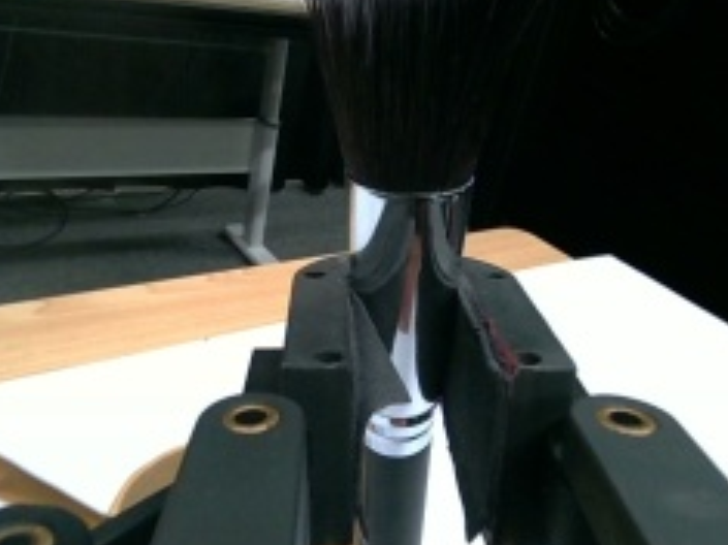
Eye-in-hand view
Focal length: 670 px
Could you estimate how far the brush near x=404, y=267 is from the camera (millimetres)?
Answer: 91
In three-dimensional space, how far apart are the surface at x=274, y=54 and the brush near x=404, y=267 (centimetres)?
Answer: 168.4
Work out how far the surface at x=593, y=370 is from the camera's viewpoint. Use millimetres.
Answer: 446
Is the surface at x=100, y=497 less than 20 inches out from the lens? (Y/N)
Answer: Y
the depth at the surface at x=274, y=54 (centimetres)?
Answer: 166.9
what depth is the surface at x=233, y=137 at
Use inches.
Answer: 71.0
